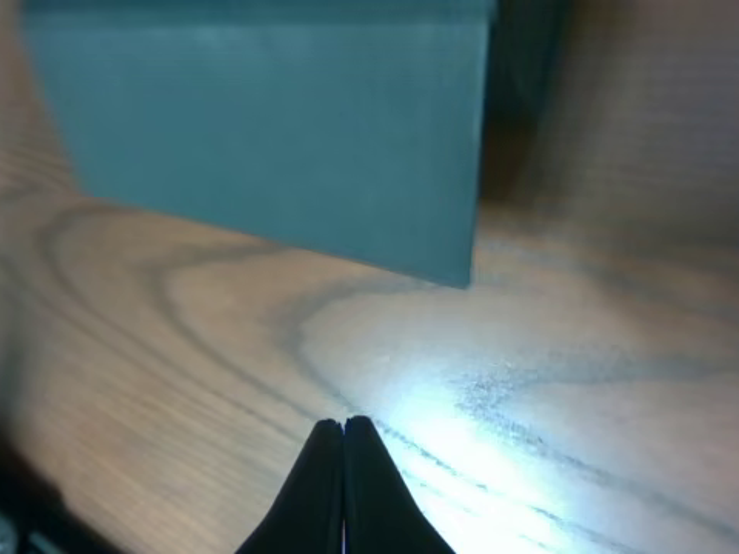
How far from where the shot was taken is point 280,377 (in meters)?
0.240

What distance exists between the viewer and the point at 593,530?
0.182m

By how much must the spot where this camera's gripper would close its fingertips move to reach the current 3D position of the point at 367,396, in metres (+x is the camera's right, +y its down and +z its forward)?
(0.005, 0.018, 0.126)

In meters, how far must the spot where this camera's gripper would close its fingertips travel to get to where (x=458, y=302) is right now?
0.120

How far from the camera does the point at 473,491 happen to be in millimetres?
200

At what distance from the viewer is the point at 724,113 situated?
16.9 centimetres

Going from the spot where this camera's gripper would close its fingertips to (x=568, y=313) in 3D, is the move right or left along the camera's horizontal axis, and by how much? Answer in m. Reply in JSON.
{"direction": "right", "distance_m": 0.079}

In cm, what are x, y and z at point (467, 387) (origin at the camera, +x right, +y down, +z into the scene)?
(3.9, 4.4, 20.2)

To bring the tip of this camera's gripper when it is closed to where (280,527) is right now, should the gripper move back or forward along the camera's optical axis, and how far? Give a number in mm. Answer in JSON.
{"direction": "back", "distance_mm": 38}

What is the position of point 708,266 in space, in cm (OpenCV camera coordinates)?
(11.0, -0.3, 16.9)

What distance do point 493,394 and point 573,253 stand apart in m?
0.061

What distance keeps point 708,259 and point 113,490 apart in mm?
321

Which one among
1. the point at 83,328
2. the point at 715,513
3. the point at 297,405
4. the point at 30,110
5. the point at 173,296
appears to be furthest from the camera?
the point at 30,110

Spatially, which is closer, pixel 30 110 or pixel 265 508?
pixel 265 508

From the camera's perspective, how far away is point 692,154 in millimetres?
172

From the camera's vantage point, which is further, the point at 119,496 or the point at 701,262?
the point at 119,496

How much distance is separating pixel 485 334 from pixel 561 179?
6.5 centimetres

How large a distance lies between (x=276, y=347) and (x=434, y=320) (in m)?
0.081

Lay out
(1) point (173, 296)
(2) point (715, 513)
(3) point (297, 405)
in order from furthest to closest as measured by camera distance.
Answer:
(1) point (173, 296) > (3) point (297, 405) > (2) point (715, 513)

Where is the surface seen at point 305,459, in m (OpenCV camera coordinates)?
(-0.010, 0.027, 0.074)

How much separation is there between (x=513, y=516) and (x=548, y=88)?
0.162m

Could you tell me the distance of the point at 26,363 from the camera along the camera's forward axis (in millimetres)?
330

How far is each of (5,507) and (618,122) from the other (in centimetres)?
39.9

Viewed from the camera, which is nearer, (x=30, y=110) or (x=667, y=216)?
(x=667, y=216)

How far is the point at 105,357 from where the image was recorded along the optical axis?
0.295 meters

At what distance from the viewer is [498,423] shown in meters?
0.196

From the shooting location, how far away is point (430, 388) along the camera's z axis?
0.208 m
